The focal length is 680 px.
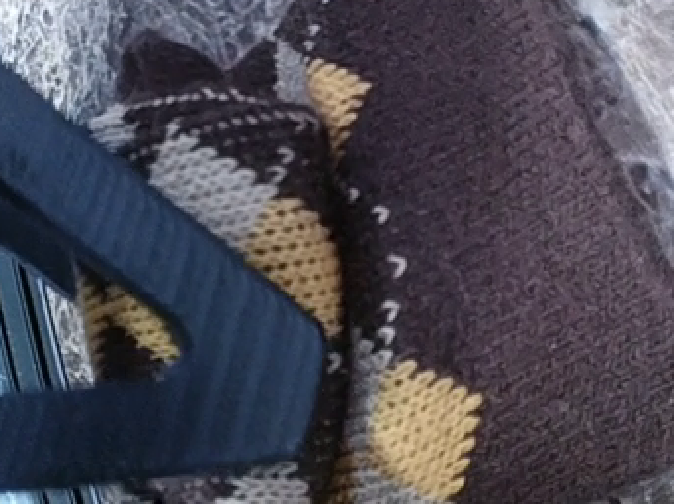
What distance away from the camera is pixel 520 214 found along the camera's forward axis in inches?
2.86

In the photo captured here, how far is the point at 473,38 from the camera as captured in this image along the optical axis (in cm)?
7.6

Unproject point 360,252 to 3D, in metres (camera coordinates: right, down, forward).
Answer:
(0.003, 0.000, 0.080)

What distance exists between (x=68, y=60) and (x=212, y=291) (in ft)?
0.388

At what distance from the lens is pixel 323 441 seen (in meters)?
0.074

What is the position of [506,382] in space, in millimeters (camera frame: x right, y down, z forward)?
(18, 14, 71)

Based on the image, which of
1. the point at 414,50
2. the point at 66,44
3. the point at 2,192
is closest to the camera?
the point at 2,192

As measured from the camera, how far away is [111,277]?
6.3cm

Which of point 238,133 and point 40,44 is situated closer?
point 238,133

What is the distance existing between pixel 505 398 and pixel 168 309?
0.037 metres

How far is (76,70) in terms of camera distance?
0.154 metres

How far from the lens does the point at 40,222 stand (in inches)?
2.41

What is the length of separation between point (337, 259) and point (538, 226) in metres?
0.024

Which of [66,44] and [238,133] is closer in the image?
[238,133]

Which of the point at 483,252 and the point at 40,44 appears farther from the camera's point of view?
the point at 40,44

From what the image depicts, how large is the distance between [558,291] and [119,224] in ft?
0.149

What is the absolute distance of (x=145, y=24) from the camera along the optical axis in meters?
0.130

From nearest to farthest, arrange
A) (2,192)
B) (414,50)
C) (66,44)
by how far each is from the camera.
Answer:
(2,192), (414,50), (66,44)

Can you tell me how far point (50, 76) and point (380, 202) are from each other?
0.125 m

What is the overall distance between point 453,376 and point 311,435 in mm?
17

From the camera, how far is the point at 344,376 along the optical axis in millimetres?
78

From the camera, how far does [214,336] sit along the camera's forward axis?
65 mm

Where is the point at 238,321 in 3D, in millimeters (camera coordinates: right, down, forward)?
(-10, 7, 66)
